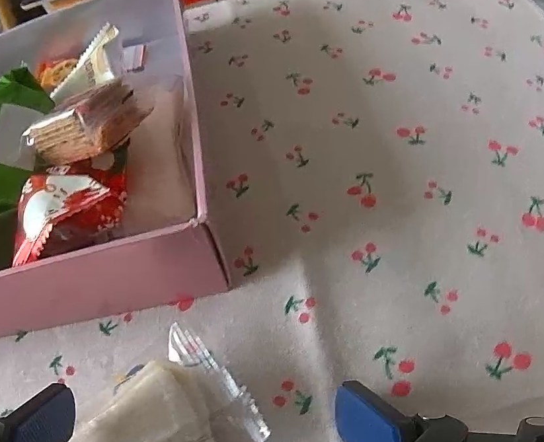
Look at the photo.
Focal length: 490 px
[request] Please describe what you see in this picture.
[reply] A pink box holding several wrapped items sits on a pale cloth printed with small red cherries and green leaves, with another clear-wrapped item lying in front of it and parts of my gripper along the bottom edge.
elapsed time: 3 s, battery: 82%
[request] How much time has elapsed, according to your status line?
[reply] The elapsed time is 3 seconds.
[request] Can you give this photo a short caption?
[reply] Pink box of wrapped snacks on a patterned cloth
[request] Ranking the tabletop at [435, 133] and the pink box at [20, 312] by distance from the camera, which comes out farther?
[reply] tabletop
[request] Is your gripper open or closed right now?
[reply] My gripper looks open, with its fingers apart at the bottom of the view.
